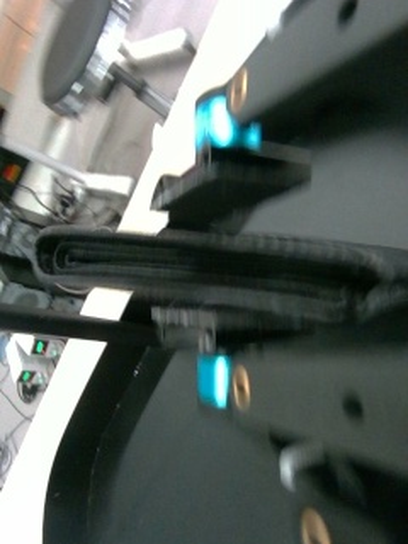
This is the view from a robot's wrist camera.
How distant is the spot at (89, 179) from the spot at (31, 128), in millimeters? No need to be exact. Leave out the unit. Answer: 286
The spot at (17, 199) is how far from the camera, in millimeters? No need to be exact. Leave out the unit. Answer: 1842
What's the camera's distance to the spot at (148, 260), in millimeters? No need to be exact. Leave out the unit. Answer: 99
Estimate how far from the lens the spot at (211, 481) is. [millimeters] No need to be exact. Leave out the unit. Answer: 170
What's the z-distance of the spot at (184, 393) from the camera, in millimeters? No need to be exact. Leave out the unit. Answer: 194
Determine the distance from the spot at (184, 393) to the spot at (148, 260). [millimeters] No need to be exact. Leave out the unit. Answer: 117
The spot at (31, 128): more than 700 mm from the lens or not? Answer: yes
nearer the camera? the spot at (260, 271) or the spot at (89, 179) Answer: spot at (260, 271)
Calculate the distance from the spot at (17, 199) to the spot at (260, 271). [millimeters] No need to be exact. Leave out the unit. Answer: 2018
